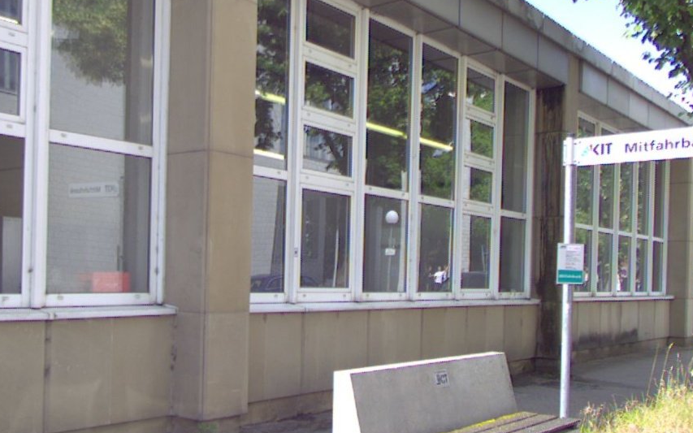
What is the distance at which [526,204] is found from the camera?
13.0m

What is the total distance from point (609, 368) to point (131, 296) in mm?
9422

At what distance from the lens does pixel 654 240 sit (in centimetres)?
1826

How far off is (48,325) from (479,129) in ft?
30.3

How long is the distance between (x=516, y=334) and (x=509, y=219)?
6.18 ft

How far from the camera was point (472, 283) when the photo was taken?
13125 mm

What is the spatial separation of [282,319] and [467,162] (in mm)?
4480

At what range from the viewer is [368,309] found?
8.77 meters

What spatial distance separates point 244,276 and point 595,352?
9897mm

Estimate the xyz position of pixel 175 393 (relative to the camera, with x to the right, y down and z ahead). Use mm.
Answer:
(-1375, 1378, 6346)

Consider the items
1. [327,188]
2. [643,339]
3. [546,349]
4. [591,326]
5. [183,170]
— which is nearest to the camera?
[183,170]

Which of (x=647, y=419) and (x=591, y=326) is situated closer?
(x=647, y=419)

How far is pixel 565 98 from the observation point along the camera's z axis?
12.8 meters

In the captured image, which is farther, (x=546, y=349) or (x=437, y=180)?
(x=437, y=180)

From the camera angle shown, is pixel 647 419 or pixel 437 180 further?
pixel 437 180

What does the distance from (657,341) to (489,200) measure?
829 cm

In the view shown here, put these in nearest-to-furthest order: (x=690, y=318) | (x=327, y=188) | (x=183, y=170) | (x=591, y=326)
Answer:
(x=183, y=170) → (x=327, y=188) → (x=591, y=326) → (x=690, y=318)

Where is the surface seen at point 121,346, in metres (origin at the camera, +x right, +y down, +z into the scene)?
(-1.72, 0.95, 5.94)

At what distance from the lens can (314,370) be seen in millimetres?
7941

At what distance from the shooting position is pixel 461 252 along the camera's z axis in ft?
35.7

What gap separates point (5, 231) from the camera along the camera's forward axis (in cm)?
610

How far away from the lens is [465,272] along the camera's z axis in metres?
11.1

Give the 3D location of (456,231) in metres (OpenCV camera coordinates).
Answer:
(1.75, 0.24, 13.49)
